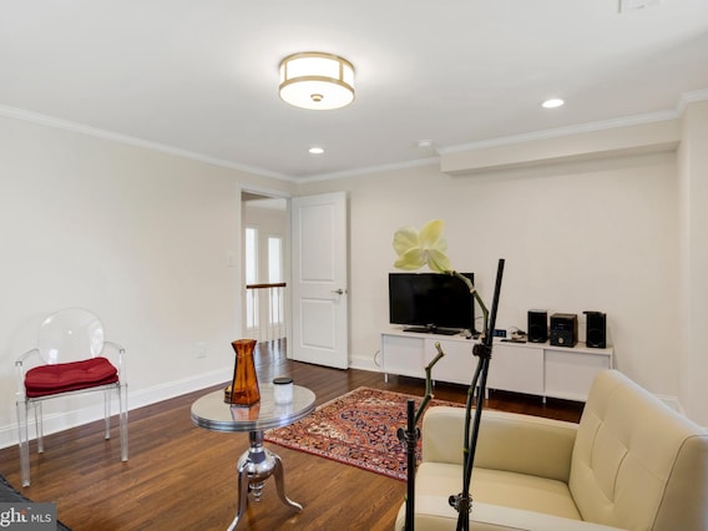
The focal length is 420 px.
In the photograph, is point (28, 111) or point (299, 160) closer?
point (28, 111)

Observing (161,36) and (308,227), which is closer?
(161,36)

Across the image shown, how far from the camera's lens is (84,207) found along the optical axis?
341 centimetres

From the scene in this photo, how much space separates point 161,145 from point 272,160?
1076 mm

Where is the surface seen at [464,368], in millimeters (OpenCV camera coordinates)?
(1033, 960, 3914)

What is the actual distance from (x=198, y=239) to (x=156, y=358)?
46.3 inches

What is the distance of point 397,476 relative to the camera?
2.43 meters

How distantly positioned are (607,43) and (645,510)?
2128mm

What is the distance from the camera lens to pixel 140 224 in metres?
3.78

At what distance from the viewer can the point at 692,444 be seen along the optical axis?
0.95 meters

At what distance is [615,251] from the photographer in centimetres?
351

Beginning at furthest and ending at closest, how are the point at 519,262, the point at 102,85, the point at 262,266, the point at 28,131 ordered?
the point at 262,266
the point at 519,262
the point at 28,131
the point at 102,85

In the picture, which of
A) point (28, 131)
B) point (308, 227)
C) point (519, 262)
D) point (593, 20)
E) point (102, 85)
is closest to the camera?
point (593, 20)

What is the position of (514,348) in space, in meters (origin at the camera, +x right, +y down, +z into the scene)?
(1.40, 0.72, 3.65)

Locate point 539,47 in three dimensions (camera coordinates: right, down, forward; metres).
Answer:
(0.96, -1.13, 2.16)

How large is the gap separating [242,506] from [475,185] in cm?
340

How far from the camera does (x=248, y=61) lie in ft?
7.57

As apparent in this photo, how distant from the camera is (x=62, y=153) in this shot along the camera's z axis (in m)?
3.29

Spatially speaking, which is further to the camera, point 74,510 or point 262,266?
point 262,266

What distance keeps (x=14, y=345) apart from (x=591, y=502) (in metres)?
3.57

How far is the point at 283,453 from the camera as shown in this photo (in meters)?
2.81

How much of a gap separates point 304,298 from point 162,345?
5.90 feet

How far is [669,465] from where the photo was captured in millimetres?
975
